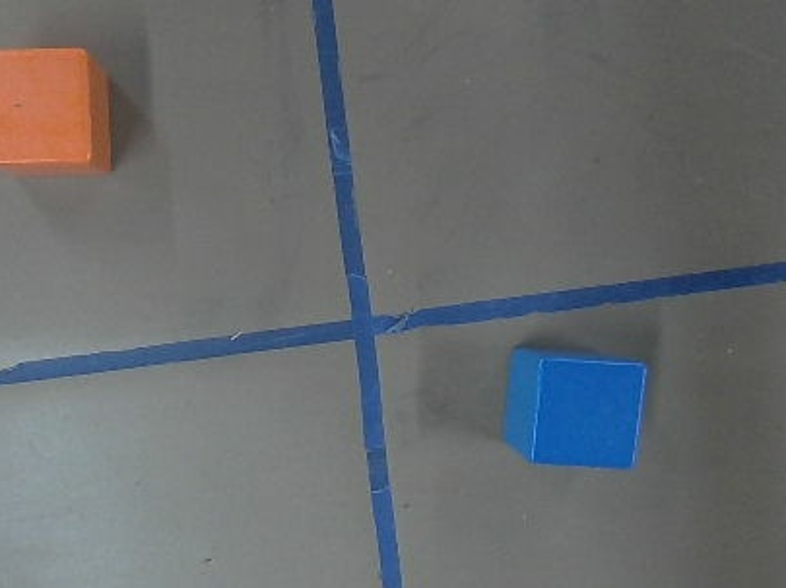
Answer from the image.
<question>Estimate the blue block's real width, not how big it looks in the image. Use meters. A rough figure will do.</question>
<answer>about 0.06 meters</answer>
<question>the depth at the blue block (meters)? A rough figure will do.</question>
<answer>about 0.40 meters</answer>
